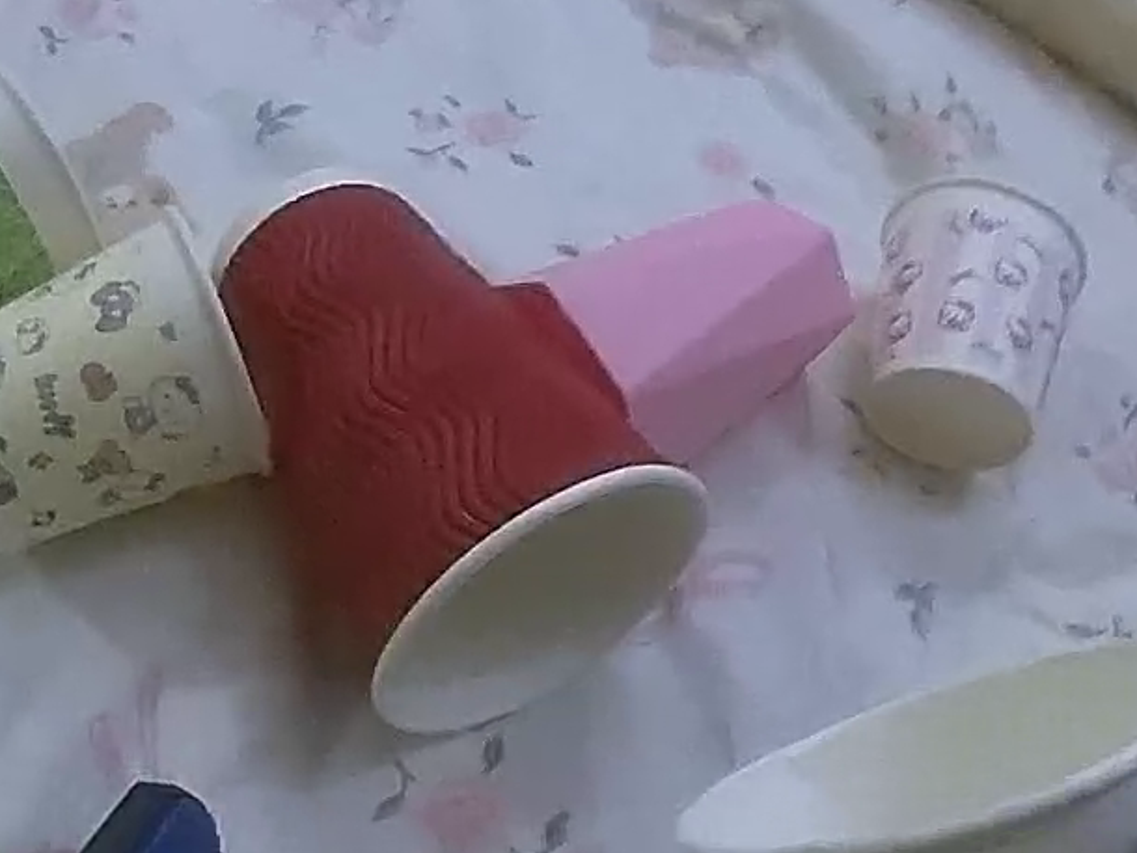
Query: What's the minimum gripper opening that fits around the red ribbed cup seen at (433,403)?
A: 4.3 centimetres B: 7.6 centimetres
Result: B
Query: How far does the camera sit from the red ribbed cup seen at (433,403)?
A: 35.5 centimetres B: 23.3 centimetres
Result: B
